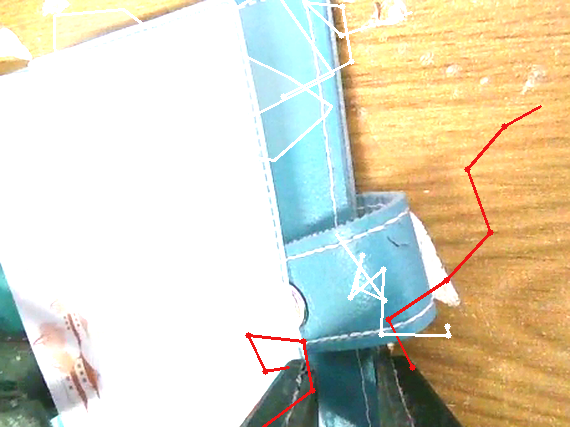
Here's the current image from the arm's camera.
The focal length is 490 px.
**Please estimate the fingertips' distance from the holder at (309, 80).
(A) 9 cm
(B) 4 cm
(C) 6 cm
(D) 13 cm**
C

